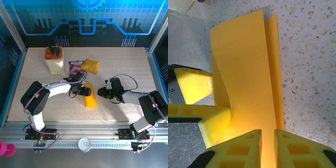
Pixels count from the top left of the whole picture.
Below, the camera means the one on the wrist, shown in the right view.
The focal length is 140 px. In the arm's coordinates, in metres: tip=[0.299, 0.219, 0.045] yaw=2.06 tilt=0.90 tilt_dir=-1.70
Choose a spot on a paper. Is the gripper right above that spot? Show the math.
Paper: pixel (244, 70)
Going straight down, the gripper lands at: (298, 125)
Gap right in the image ≈ -0.050 m
Gap up in the image ≈ 0.050 m
Image right, in the arm's axes = (cos(yaw), sin(yaw)) = (cos(2.06), sin(2.06)) = (-0.470, 0.883)
Image up, in the arm's axes = (-sin(yaw), cos(yaw)) = (-0.883, -0.470)
Move = gap right · image right + gap up · image up = -0.050 · (-0.470, 0.883) + 0.050 · (-0.883, -0.470) = (-0.021, -0.068) m
Target = tip + move = (0.299, 0.219) + (-0.021, -0.068) = (0.278, 0.151) m
Length of the move = √((-0.021)² + (-0.068)²) = 0.071 m
Lined up (within 0.02 m)? 0.071 ≥ 0.02, so no
